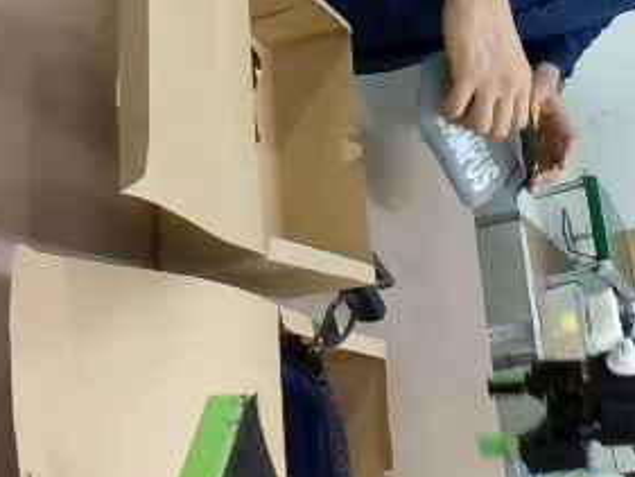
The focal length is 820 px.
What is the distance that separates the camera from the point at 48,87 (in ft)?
1.60

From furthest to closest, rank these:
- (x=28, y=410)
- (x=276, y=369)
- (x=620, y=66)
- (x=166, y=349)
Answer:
(x=620, y=66) → (x=276, y=369) → (x=166, y=349) → (x=28, y=410)

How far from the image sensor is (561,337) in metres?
2.19

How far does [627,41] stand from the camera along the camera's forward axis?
3322 mm

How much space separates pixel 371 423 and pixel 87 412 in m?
0.35

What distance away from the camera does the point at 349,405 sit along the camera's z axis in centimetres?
69.1

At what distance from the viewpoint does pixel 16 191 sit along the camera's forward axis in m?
0.45

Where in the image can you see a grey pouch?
(471, 154)

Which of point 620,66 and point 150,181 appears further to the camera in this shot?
point 620,66

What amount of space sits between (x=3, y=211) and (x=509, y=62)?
432mm

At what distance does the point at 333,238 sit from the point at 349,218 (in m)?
0.02

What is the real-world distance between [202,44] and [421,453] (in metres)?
0.62

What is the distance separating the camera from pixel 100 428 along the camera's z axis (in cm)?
38.4

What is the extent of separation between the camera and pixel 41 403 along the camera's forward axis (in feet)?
1.18

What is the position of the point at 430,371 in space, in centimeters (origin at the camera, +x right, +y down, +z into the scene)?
(13.7, 16.6, 100.2)

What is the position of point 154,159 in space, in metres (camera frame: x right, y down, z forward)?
(-0.076, -0.036, 0.373)

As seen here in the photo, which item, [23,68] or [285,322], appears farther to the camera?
[285,322]

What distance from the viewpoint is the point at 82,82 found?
1.701 feet
